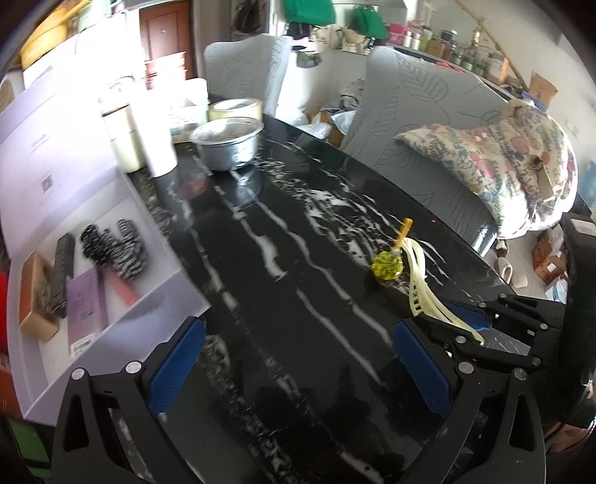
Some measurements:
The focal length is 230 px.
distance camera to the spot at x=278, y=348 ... 0.16 metres
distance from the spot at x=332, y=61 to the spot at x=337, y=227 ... 2.25 metres
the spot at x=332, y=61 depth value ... 1.58 metres
